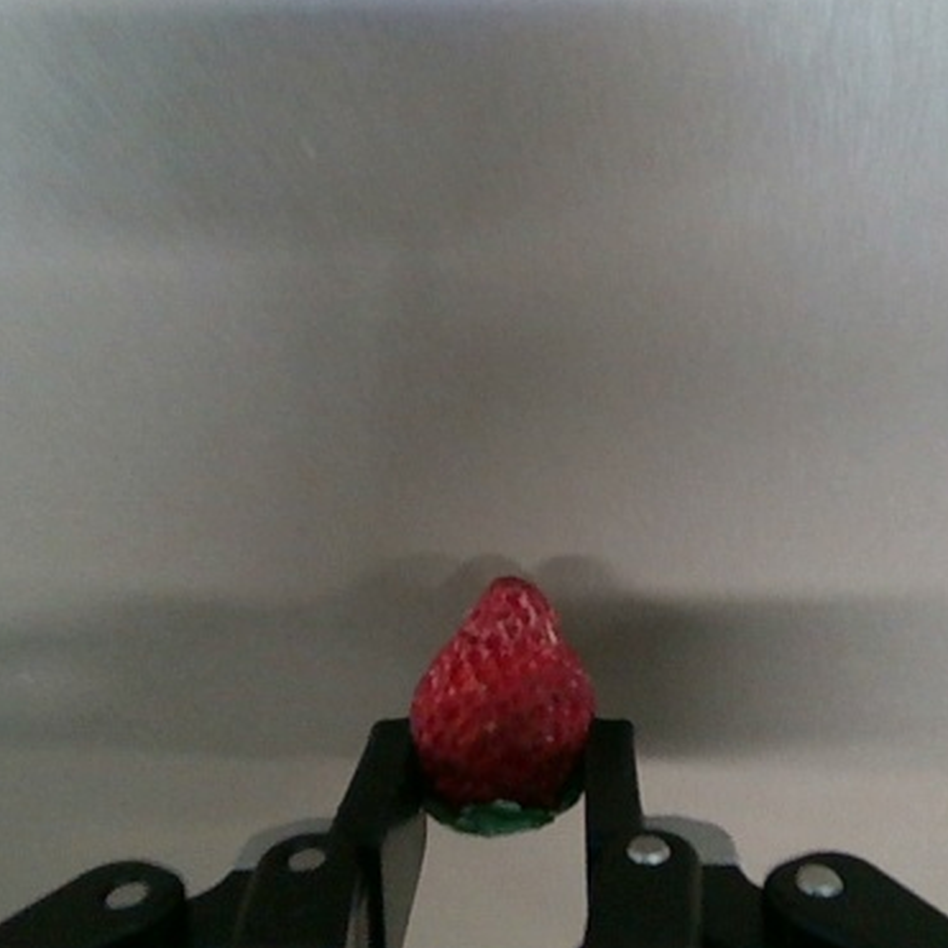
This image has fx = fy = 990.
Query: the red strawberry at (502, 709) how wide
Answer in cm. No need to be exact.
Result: ~3 centimetres
